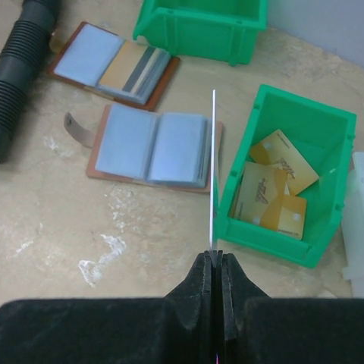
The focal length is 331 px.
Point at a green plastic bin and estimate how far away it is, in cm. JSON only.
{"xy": [271, 244], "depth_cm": 36.2}
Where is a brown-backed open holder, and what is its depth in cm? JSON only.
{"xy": [152, 148], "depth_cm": 41.9}
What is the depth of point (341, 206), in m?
0.340
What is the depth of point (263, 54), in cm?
51.4
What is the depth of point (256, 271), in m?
0.385
